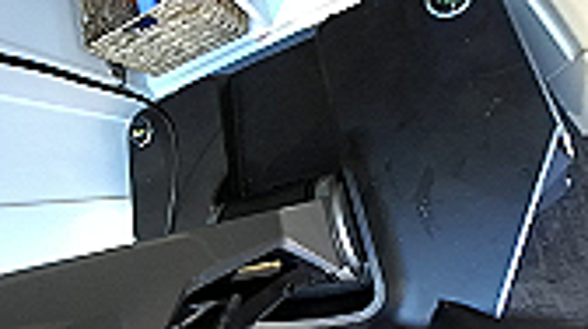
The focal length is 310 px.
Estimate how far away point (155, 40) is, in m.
0.658
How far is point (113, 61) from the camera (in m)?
0.694
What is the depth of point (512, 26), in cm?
35.3
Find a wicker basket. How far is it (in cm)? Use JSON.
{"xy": [187, 26], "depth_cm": 63.5}
